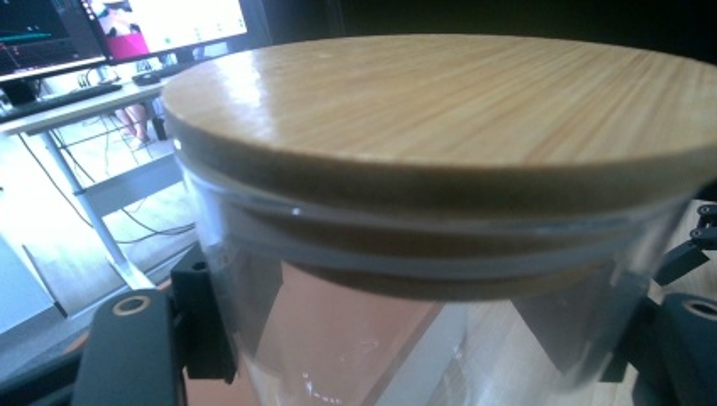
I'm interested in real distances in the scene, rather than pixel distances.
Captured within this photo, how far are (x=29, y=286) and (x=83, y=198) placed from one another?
0.386 m

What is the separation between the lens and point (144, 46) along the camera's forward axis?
1.551 m

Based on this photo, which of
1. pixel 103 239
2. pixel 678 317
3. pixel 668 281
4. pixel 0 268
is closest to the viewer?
pixel 678 317

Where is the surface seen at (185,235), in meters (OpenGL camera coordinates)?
(-0.888, -0.167, -1.873)

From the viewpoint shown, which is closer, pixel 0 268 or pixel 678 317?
pixel 678 317

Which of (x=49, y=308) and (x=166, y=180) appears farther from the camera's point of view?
(x=166, y=180)

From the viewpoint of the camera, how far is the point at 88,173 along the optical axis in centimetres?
156.5

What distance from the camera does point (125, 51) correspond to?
4.973 feet

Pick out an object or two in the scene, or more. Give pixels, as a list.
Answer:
- clear glass jar [381,337]
- round wooden lid [440,102]

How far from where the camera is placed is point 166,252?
1761mm

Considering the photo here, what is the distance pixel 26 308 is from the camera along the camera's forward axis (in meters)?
1.422

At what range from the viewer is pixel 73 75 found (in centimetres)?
145.2

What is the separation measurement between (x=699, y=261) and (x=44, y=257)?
7.848 feet

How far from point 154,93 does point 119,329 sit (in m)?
1.462

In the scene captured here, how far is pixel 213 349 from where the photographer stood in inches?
3.16

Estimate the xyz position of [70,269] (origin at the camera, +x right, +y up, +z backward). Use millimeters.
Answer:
(-1342, -309, -1693)

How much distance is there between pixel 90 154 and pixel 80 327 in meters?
0.721

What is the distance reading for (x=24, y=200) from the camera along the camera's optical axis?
229.1 centimetres
